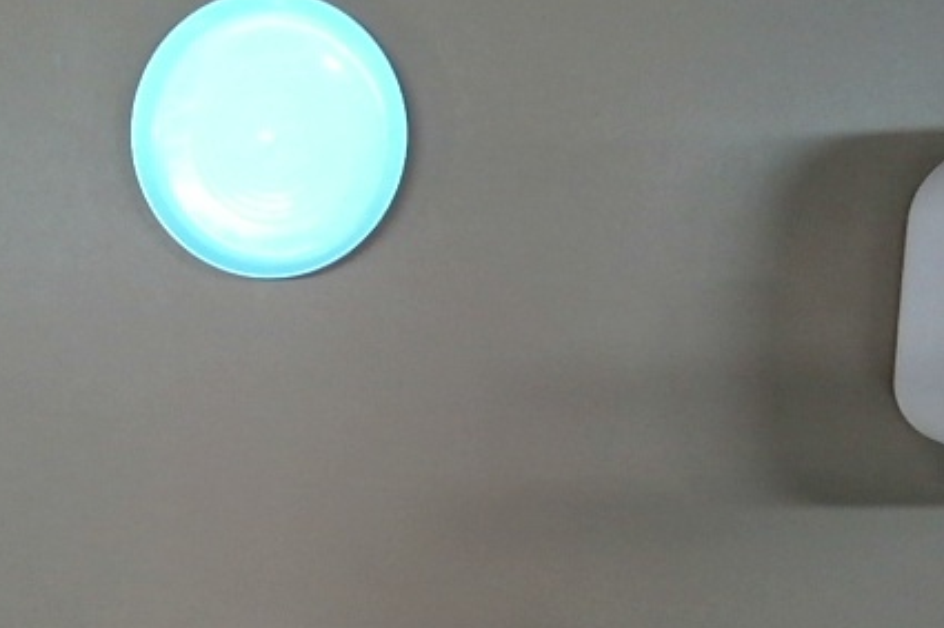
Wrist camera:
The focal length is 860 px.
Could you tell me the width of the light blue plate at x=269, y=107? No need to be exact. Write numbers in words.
One hundred eighty-seven millimetres

